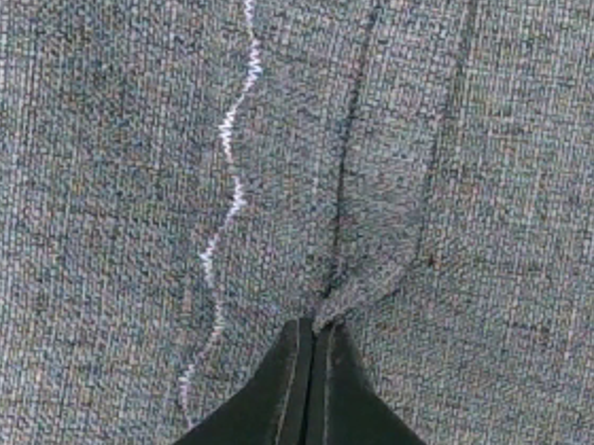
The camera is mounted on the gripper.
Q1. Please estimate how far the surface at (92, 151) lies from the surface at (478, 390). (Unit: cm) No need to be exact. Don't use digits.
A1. eight centimetres

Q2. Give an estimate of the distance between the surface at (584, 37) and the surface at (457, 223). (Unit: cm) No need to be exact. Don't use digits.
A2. four centimetres

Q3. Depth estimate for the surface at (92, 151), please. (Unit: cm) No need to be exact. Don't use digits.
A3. fourteen centimetres

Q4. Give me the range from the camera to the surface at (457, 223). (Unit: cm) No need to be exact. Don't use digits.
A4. fifteen centimetres

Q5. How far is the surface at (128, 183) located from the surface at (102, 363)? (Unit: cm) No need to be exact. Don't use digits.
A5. three centimetres

